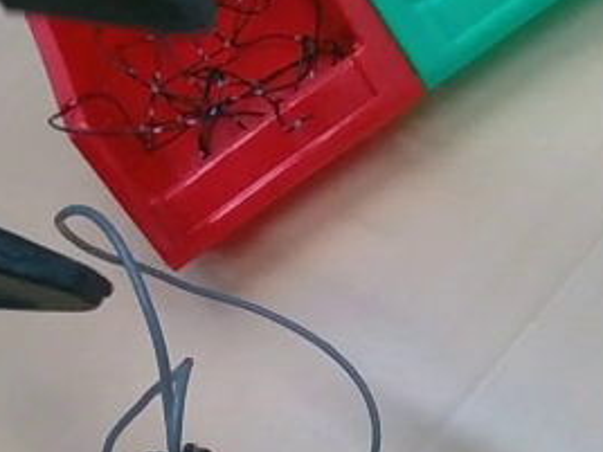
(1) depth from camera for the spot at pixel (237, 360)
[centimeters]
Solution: I'd say 35.0 cm.
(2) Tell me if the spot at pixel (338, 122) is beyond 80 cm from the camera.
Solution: No
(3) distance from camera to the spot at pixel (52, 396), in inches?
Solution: Maybe 15.1 in.
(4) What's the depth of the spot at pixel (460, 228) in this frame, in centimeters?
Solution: 34.0 cm from the camera.
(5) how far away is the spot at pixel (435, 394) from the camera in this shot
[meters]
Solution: It's about 0.306 m away.
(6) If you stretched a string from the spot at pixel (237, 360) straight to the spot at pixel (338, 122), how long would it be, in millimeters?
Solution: approx 100 mm
